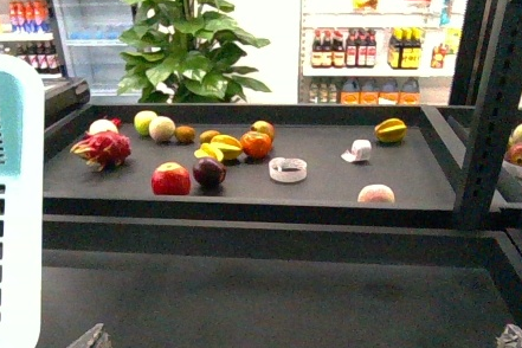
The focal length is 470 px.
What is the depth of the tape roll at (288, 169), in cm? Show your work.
Real span ≈ 9.7 cm
Opposite edges: (269, 171), (307, 171)
Apparent span = 307 − 269 = 38 px
Distance from the camera = focal length × real span / apparent span = 470 × 9.7 / 38 = 120.0 cm
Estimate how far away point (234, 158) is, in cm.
132.2
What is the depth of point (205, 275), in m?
0.87
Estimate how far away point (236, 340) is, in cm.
72.6
